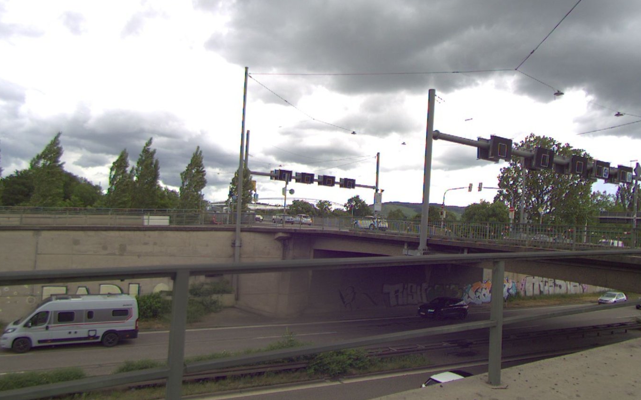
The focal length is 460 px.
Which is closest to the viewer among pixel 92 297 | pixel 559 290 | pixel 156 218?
pixel 92 297

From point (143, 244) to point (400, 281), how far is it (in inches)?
919

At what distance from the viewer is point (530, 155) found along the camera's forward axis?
29.8m

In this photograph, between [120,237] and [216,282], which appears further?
[216,282]

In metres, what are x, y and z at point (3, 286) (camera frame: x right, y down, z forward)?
(-19.14, 5.04, 27.73)

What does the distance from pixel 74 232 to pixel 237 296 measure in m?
12.0

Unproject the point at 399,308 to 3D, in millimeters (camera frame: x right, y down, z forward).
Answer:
(7014, 9269, 40863)

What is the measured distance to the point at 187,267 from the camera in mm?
33362

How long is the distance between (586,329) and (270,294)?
24178mm

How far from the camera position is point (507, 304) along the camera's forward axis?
1864 inches

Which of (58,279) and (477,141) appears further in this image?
(58,279)

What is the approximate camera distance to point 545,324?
36.8 m

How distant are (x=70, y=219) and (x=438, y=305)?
30.1 metres

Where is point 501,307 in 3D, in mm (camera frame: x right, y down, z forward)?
(17816, 10175, 45546)

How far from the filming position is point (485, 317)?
38.9m

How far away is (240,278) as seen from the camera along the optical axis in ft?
116

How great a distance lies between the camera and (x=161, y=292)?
32300 mm

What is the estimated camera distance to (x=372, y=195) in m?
63.7

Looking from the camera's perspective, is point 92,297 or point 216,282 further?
point 216,282

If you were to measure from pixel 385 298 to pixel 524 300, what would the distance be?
18012 millimetres

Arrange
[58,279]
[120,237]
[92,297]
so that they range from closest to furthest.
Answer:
[92,297]
[58,279]
[120,237]

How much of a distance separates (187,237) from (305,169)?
26432mm

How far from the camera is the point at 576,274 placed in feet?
64.3
